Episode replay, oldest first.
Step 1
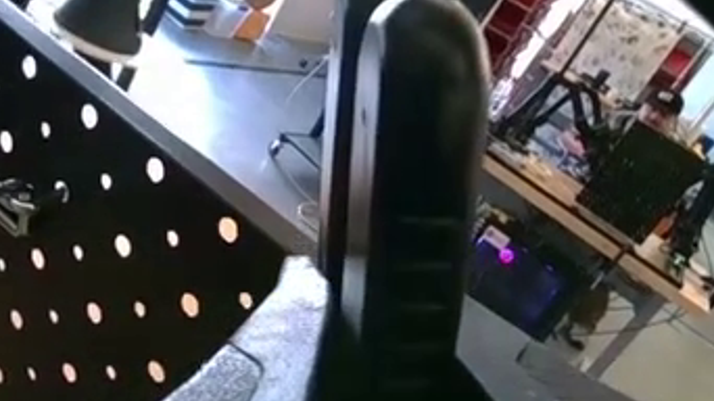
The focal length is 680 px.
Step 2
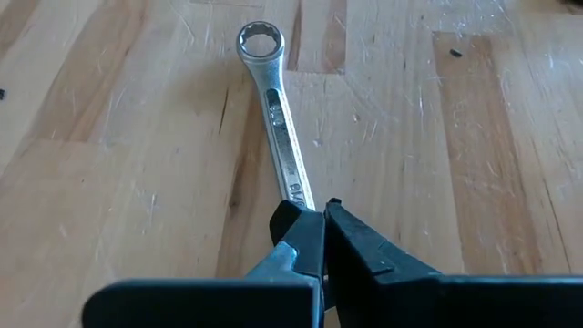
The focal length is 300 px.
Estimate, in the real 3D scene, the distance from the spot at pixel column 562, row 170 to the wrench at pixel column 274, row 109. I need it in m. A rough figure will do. 0.1 m.
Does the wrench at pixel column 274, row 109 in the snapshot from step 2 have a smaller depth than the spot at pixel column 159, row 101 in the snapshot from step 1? Yes.
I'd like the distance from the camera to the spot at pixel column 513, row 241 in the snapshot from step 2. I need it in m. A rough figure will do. 0.1 m.
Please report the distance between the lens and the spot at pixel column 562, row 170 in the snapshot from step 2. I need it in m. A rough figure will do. 0.1 m.
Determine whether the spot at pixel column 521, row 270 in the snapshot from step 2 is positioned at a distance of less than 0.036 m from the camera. No.
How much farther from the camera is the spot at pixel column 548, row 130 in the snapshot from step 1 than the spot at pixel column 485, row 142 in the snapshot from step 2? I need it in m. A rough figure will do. 3.4 m.
